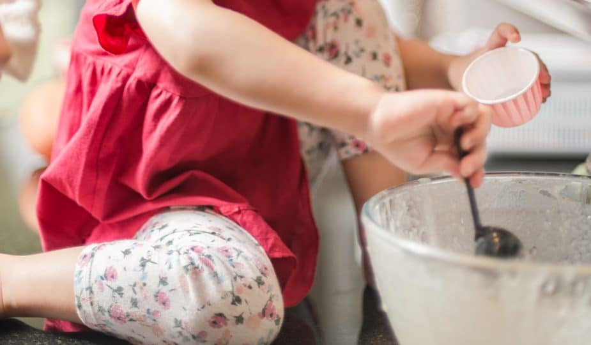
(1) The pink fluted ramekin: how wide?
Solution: Approximately 7.4 centimeters.
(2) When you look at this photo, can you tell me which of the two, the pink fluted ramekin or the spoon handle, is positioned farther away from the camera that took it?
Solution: the pink fluted ramekin
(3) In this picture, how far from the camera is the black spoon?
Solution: Approximately 80.6 centimeters.
